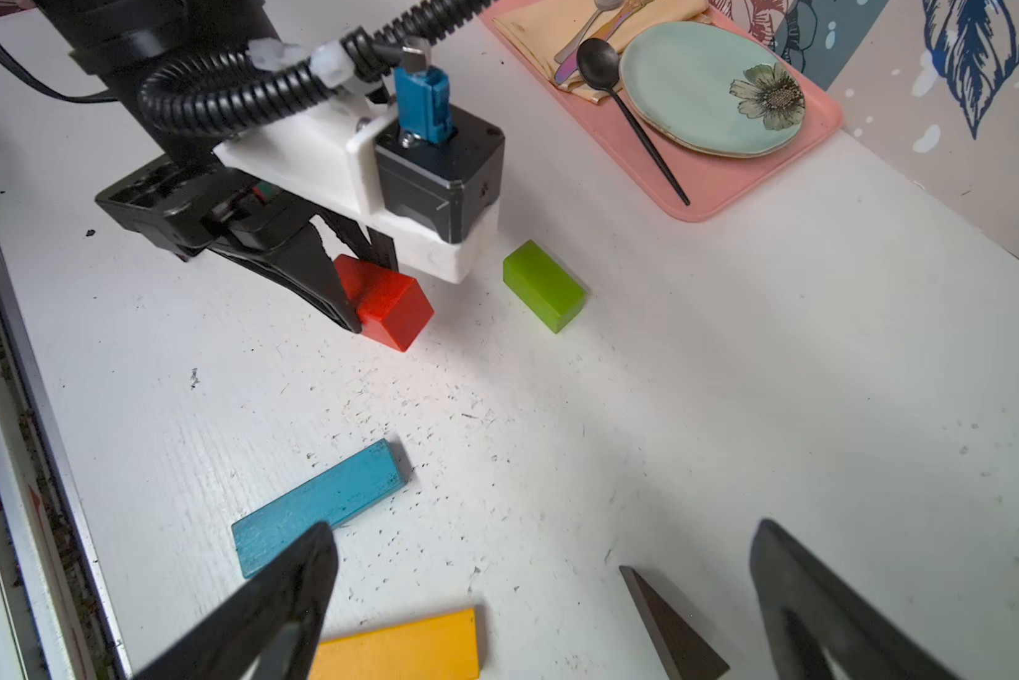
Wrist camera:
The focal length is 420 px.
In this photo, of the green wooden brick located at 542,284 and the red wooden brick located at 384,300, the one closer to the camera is the red wooden brick.
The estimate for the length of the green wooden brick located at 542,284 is 6.6 centimetres.
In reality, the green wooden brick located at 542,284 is 3.9 centimetres wide.
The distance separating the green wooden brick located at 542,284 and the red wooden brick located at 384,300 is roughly 12.1 centimetres.
